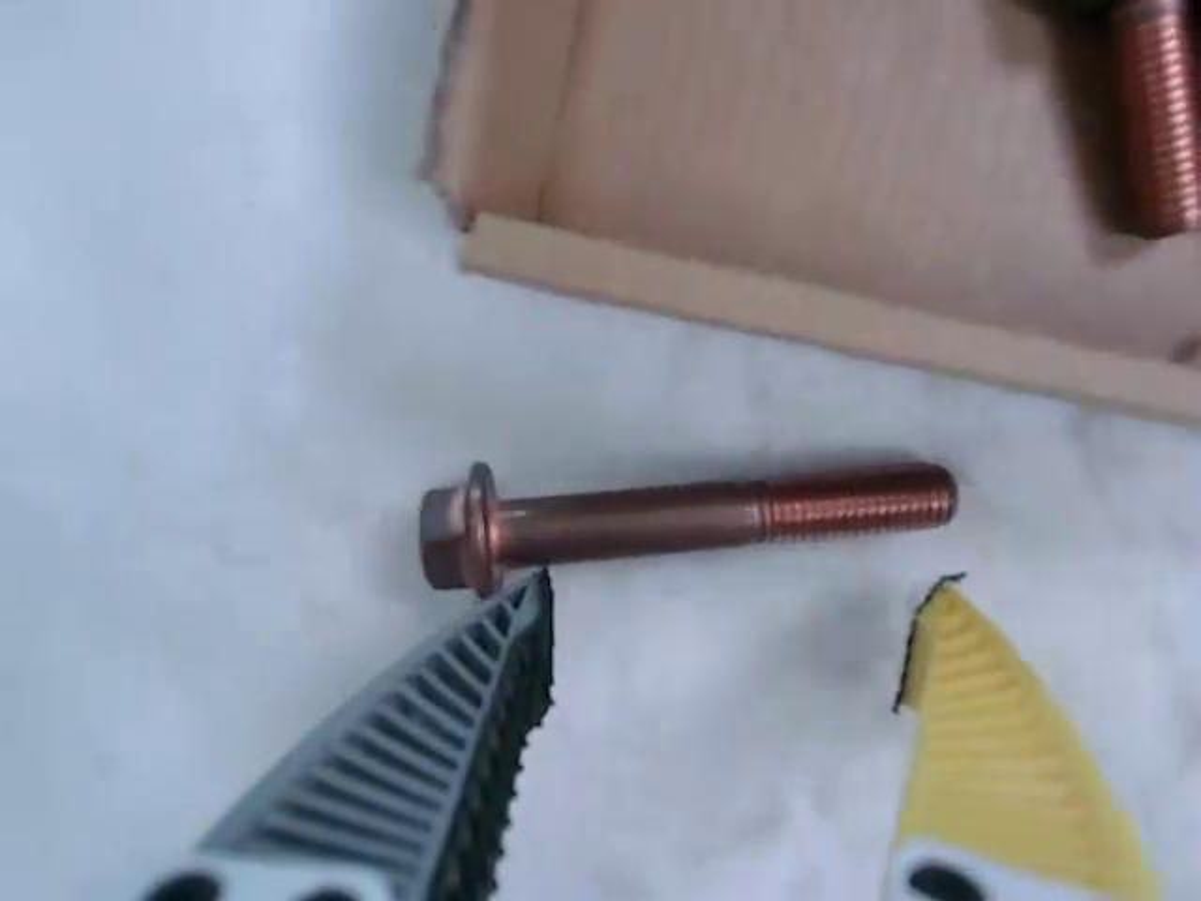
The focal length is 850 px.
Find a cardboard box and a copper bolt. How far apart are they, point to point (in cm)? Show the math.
Cardboard box: pixel (807, 320), depth ≈ 12.8 cm
Copper bolt: pixel (685, 522), depth ≈ 15.3 cm
Offset in the image plane ≈ 3.6 cm
Depth offset = 15.3 - 12.8 = 2.5 cm
Total distance = √(offset in the image plane² + depth offset²) = √(3.6² + 2.5²) = 4.4 cm
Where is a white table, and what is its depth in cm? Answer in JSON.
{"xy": [205, 284], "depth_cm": 14.6}
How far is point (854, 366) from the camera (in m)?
0.165
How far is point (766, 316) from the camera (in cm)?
12.7
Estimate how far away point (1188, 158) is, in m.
0.156
